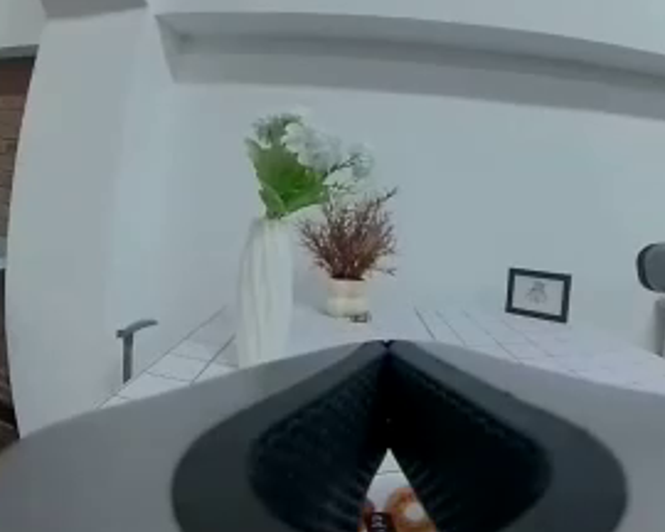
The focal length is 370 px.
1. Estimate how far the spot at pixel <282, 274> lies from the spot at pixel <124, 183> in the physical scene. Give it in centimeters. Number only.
68
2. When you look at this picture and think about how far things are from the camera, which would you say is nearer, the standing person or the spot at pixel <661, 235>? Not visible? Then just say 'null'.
null
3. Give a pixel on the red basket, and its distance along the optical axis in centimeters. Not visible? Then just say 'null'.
null
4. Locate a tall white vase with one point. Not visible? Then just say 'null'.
<262, 291>
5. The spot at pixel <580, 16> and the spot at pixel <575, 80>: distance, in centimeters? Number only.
21
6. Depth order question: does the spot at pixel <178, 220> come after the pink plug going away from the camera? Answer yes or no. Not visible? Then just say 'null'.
null
